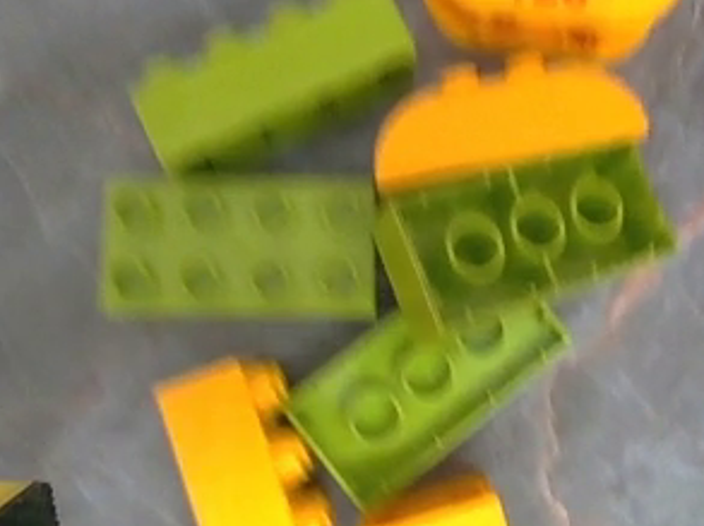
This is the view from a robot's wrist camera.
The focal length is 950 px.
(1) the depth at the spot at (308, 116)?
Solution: The camera is 0.225 metres from the spot at (308, 116).
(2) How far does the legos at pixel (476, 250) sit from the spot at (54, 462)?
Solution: Roughly 0.117 metres in a straight line.
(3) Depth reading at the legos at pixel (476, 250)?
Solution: It's about 0.208 metres away.
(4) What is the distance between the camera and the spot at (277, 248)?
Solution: Roughly 0.224 metres from the viewpoint.
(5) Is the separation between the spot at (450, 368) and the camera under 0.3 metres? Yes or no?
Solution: yes
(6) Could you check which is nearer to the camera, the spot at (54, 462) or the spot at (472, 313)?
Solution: That would be the spot at (472, 313).
